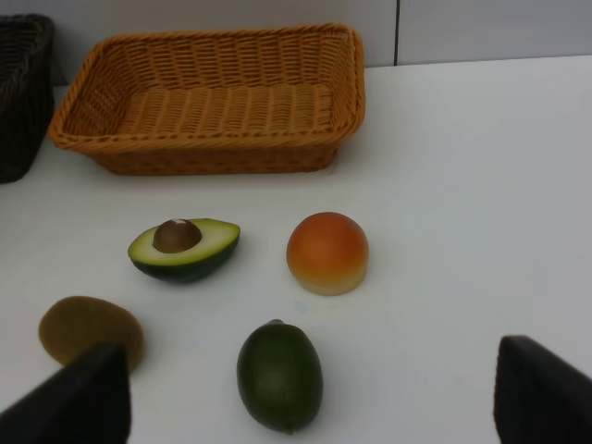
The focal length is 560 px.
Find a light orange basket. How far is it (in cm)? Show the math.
Location: (214, 153)
Edge pixels: (56, 111), (364, 95)
Size in pixels = √((364 − 56)² + (111 − 95)²) = 308 px
Actual size ≈ 29.9 cm
Depth = focal length × actual size ÷ size in pixels = 560 × 29.9 ÷ 308 = 54.4 cm
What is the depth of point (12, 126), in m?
0.563
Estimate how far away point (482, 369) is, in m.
0.409
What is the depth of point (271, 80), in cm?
67.1
